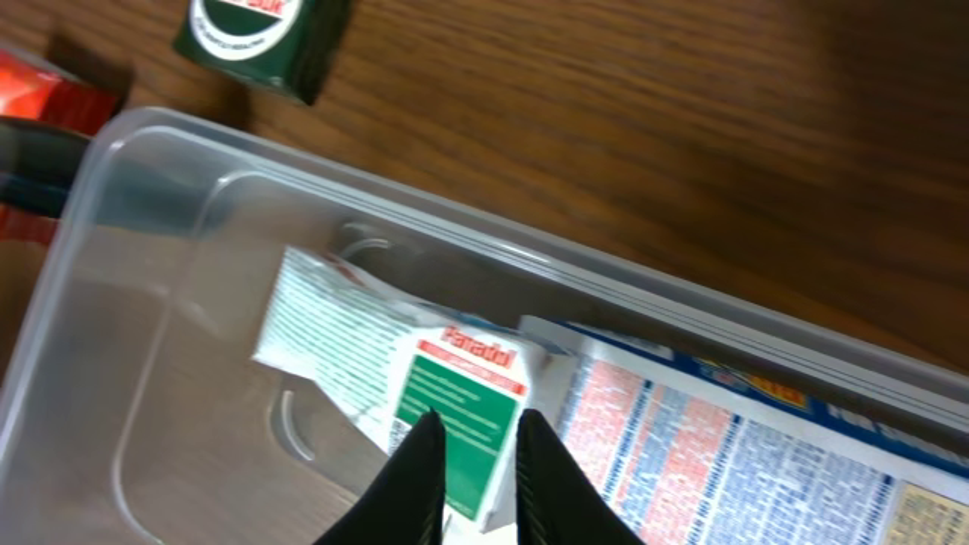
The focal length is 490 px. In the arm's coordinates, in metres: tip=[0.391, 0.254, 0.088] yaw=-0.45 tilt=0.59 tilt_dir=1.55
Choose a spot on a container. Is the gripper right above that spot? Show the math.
Container: pixel (173, 445)
Where the gripper would land: (521, 412)
Offset right in the picture ≈ -0.182 m
Offset up in the picture ≈ -0.036 m
Picture right, in the arm's axes = (cos(yaw), sin(yaw)) = (cos(-0.45), sin(-0.45)) = (0.900, -0.435)
Picture up, in the arm's axes = (-sin(yaw), cos(yaw)) = (0.435, 0.900)
Move = offset right * picture right + offset up * picture up = -0.182 * (0.900, -0.435) + (-0.036) * (0.435, 0.900) = (-0.179, 0.047) m
Goal = tip + move = (0.391, 0.254) + (-0.179, 0.047) = (0.212, 0.301) m
Distance to move = sqrt((-0.179)^2 + 0.047^2) = 0.185 m
Lined up (within 0.02 m)? 0.185 >= 0.02, so no
